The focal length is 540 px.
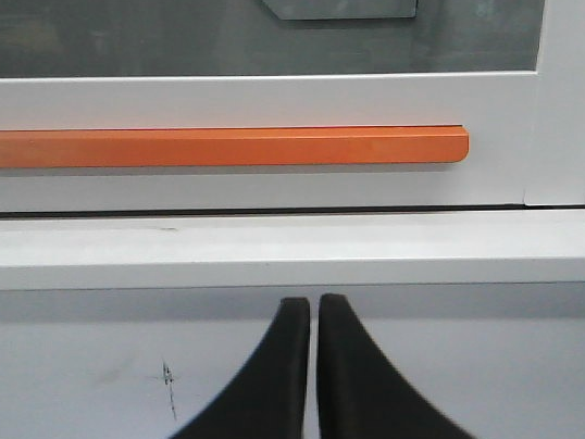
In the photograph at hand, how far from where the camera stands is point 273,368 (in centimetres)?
8.6

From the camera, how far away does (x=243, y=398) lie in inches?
3.05

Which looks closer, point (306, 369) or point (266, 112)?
point (306, 369)

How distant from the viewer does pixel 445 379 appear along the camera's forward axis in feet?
1.370

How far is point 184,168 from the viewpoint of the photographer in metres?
0.406

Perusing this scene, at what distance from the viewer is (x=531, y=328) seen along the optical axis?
40.1cm

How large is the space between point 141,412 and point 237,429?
398mm

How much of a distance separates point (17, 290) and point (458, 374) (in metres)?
0.328

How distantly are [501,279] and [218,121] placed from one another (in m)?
0.236

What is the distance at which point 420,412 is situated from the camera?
74 mm

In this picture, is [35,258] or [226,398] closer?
[226,398]

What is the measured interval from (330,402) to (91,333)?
35.4cm

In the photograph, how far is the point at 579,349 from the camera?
40.5 centimetres

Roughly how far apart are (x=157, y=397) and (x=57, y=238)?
0.143m

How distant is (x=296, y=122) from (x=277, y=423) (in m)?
0.344

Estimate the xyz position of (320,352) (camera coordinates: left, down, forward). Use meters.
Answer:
(-0.006, 0.026, 0.106)

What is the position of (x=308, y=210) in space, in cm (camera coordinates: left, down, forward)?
(-1.3, -0.7, 43.2)

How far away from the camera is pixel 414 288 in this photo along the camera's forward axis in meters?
0.392

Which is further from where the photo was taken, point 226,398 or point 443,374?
point 443,374

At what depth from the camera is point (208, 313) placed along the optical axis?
0.400 m

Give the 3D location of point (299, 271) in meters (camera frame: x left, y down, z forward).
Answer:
(-0.005, 0.037, 0.379)
